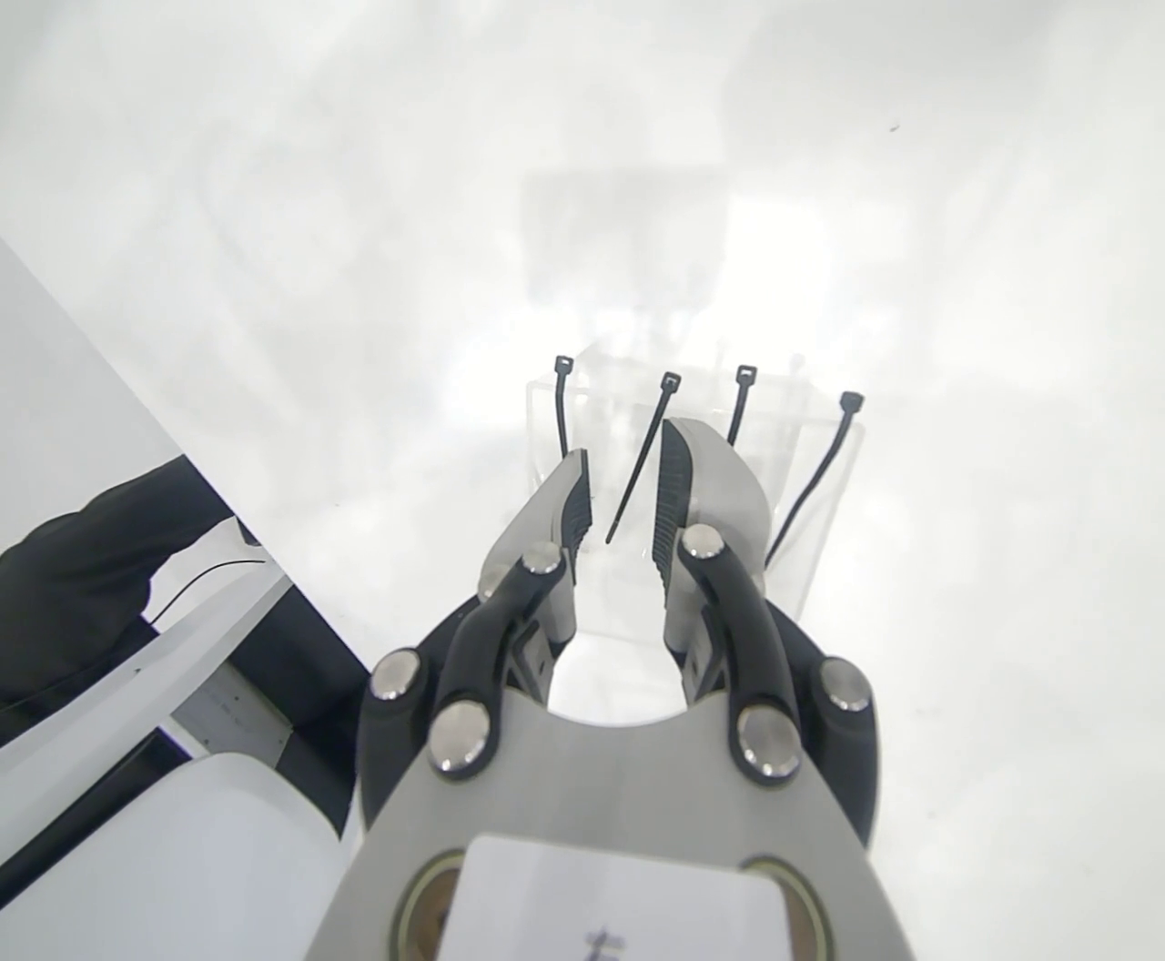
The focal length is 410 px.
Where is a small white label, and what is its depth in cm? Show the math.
Pixel: (528, 899)
Opposite edges: (454, 898), (782, 898)
Span in the image = 782 − 454 = 328 px
Actual span ≈ 3.5 cm
Depth = focal length × actual span / span in the image = 410 × 3.5 / 328 = 4.4 cm
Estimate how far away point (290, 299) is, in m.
0.168
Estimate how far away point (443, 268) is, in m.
0.152
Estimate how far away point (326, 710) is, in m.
0.560
